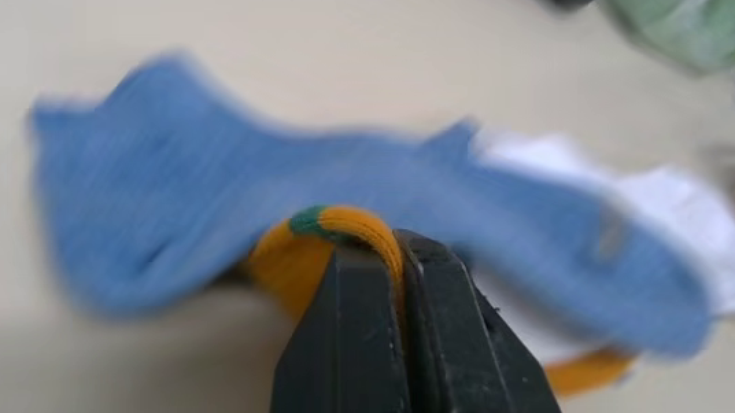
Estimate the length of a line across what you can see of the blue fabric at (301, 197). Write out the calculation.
Real size ≈ 18.9 cm
Endpoints: (37, 179), (633, 221)
Size in the image = √((633 − 37)² + (221 − 179)²) = 597 px
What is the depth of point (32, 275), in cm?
13.3
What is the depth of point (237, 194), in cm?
14.3
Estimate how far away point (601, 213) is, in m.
0.189
